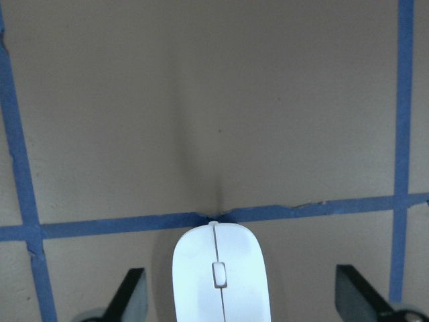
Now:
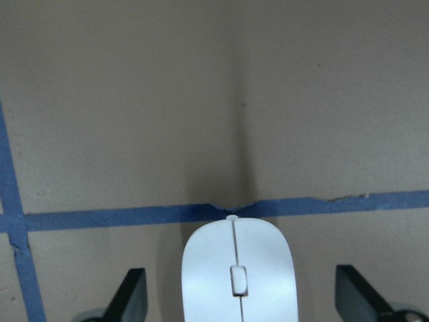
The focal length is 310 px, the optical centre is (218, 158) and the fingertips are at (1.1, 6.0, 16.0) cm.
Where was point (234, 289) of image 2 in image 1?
[215, 282]
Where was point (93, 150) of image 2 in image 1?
[98, 170]
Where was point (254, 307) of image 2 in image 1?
[233, 297]
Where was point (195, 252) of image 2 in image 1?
[183, 252]
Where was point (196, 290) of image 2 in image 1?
[185, 284]
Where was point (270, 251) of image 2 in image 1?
[245, 250]
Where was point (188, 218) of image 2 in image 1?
[177, 224]
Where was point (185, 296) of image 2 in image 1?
[175, 290]
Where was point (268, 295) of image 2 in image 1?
[244, 286]
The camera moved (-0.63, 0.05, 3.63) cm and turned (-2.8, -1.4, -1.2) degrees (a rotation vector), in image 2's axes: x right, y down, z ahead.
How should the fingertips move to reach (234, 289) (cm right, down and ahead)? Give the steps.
Match in image 1: (215, 282)
Lens distortion: small
With the camera's turn undone = (215, 282) rotated by (2.8, 1.4, 1.2) degrees = (220, 265)
Shift in y = 265 - 289 = -24 px
Pixels from centre = 265 - 158 = 107 px
Depth = (focal length · move down - pixels from centre · move ahead) / shift = (310 · 0.05 - 107 · 3.63) / (-24) = (15.5 - 388.41) / (-24) = -372.91 / (-24) = 15.5 cm
Right of the camera = (x - centre x) · depth / focal length = (234 - 218) · 15.5 / 310 = 0.8 cm
Down from the camera = (y - centre y) · depth / focal length = (289 - 158) · 15.5 / 310 = 6.5 cm
Offset = (right, down, depth) - fingertips = (0.8, 6.5, 15.5) - (1.1, 6.0, 16.0) = (-0.3, 0.5, -0.5) cm
If I closed now, would that point be between the fingertips? yes
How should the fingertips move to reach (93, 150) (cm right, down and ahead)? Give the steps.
Match in image 1: (98, 170)
Lens distortion: small
With the camera's turn undone = (98, 170) rotated by (2.8, 1.4, 1.2) degrees = (107, 152)
Shift in x = 107 - 93 = 14 px
Pixels from centre = 107 - 218 = -111 px
Depth = (focal length · move right - pixels from centre · move ahead) / shift = (310 · (-0.63) - (-111) · 3.63) / 14 = (-195.3 - (-402.93)) / 14 = 207.63 / 14 = 14.8 cm
Right of the camera = (x - centre x) · depth / focal length = (93 - 218) · 14.8 / 310 = -6.0 cm
Down from the camera = (y - centre y) · depth / focal length = (150 - 158) · 14.8 / 310 = -0.4 cm
Offset = (right, down, depth) - fingertips = (-6.0, -0.4, 14.8) - (1.1, 6.0, 16.0) = (-7.1, -6.4, -1.2) cm
If I closed now, would that point be between the fingertips? no
